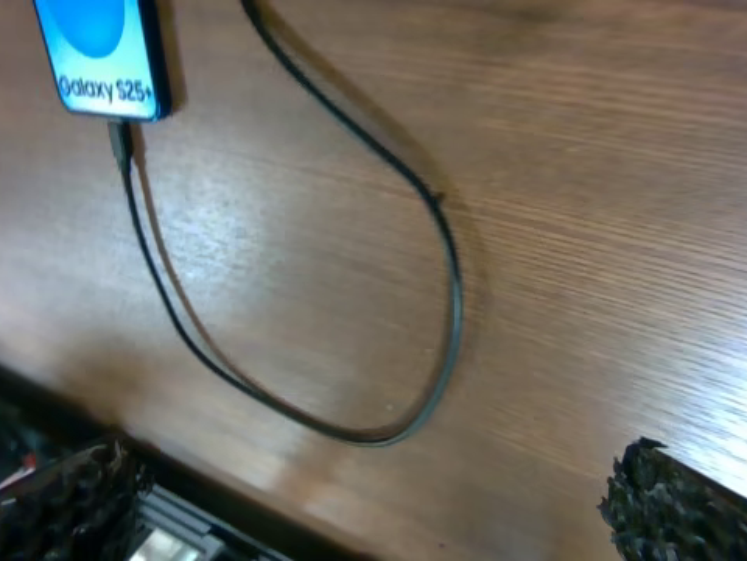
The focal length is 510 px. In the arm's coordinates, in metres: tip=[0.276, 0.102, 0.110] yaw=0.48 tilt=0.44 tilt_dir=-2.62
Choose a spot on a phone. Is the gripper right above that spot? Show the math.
Phone: pixel (101, 36)
Spot straight below the gripper: (517, 245)
Offset right in the picture: about -0.200 m
Offset up in the picture: about 0.073 m
Picture right, in the arm's axes = (cos(yaw), sin(yaw)) = (cos(0.48), sin(0.48)) = (0.887, 0.462)
Picture up, in the arm's axes = (-sin(yaw), cos(yaw)) = (-0.462, 0.887)
Move = offset right * picture right + offset up * picture up = -0.200 * (0.887, 0.462) + 0.073 * (-0.462, 0.887) = (-0.211, -0.028) m
New position = tip + move = (0.276, 0.102) + (-0.211, -0.028) = (0.065, 0.074) m
Length of the move = sqrt((-0.211)^2 + (-0.028)^2) = 0.213 m
Lined up (within 0.02 m)? 0.213 >= 0.02, so no
